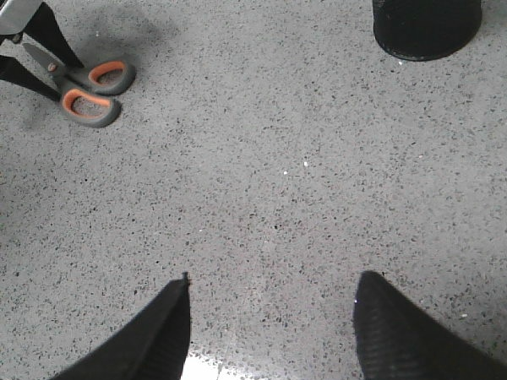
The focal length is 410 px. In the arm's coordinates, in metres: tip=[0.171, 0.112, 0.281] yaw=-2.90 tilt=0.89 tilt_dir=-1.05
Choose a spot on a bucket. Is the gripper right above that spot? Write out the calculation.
Bucket: at (427, 29)
Going straight down, the gripper lands at: (365, 359)
Gap right in the image ≈ 0.082 m
Gap up in the image ≈ 0.231 m
Image right, in the arm's axes = (cos(yaw), sin(yaw)) = (cos(-2.90), sin(-2.90)) = (-0.971, -0.239)
Image up, in the arm's axes = (-sin(yaw), cos(yaw)) = (0.239, -0.971)
Move = gap right · image right + gap up · image up = 0.082 · (-0.971, -0.239) + 0.231 · (0.239, -0.971) = (-0.024, -0.244) m
Target = tip + move = (0.171, 0.112) + (-0.024, -0.244) = (0.147, -0.132) m
Length of the move = √((-0.024)² + (-0.244)²) = 0.245 m
Lined up (within 0.02 m)? 0.245 ≥ 0.02, so no
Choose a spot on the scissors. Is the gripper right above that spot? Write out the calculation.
Scissors: at (89, 93)
Going straight down, the gripper lands at: (365, 359)
Gap right in the image ≈ -0.236 m
Gap up in the image ≈ 0.263 m
Image right, in the arm's axes = (cos(yaw), sin(yaw)) = (cos(-2.90), sin(-2.90)) = (-0.971, -0.239)
Image up, in the arm's axes = (-sin(yaw), cos(yaw)) = (0.239, -0.971)
Move = gap right · image right + gap up · image up = -0.236 · (-0.971, -0.239) + 0.263 · (0.239, -0.971) = (0.292, -0.199) m
Target = tip + move = (0.171, 0.112) + (0.292, -0.199) = (0.463, -0.087) m
Length of the move = √(0.292² + (-0.199)²) = 0.353 m
Lined up (within 0.02 m)? 0.353 ≥ 0.02, so no
